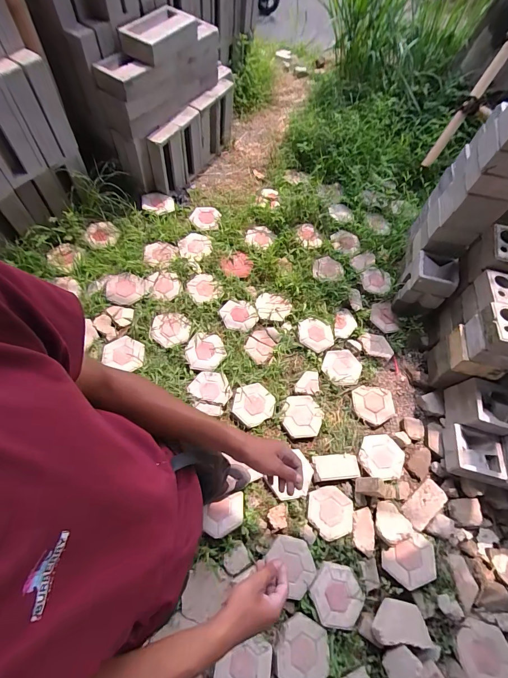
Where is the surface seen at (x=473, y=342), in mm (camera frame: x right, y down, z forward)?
(962, 16, 1374)

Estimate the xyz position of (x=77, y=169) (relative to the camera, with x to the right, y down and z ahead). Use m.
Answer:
(-0.902, -0.865, 1.604)

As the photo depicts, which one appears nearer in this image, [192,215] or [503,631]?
[503,631]

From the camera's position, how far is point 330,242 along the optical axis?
1.984 meters

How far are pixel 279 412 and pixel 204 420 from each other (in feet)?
3.515

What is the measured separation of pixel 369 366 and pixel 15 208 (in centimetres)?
190.8

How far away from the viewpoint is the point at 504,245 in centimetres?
144.1

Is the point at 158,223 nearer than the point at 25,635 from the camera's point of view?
No

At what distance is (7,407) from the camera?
206 millimetres

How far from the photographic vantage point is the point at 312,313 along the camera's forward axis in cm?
177.1

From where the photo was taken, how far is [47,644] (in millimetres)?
200

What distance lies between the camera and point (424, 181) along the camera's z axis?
7.399 feet

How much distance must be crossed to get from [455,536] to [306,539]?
0.649m

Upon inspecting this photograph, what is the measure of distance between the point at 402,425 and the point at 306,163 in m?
1.820

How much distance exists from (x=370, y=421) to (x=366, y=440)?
0.095 meters

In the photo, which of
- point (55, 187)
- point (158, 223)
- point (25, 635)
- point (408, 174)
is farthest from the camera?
point (408, 174)

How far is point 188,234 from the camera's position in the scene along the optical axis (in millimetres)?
1877

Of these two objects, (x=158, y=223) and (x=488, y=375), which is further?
(x=158, y=223)

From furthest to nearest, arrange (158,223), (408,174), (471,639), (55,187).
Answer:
(408,174), (158,223), (55,187), (471,639)

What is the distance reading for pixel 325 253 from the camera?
195.3cm

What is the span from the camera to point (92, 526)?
0.247 m

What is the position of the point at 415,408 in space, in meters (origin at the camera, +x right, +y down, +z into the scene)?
(0.824, 0.357, 1.603)

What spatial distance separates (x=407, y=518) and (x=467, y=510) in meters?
0.286
